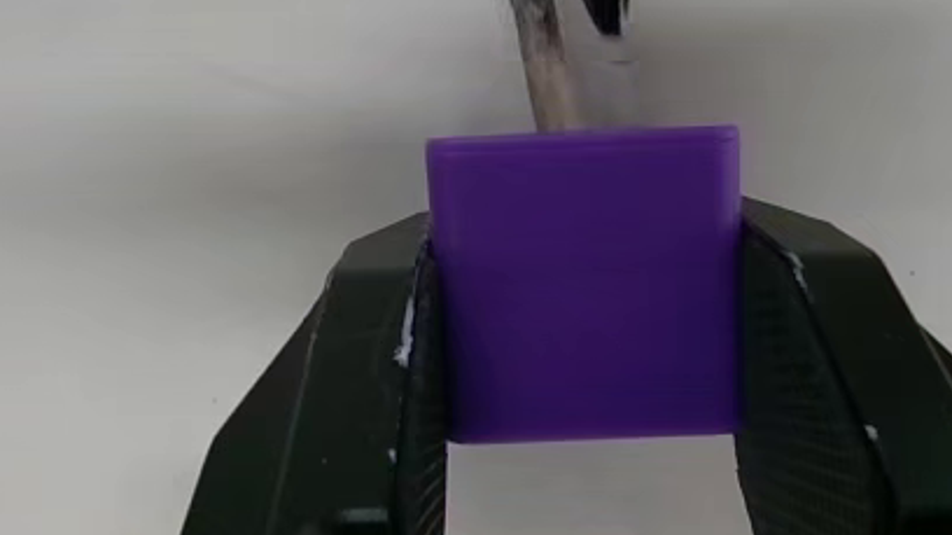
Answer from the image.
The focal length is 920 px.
- Would the purple block make it through a 0.04 m-wide passage?
- yes
- How far is the purple block from me, looking through this camera?
- around 0.083 m
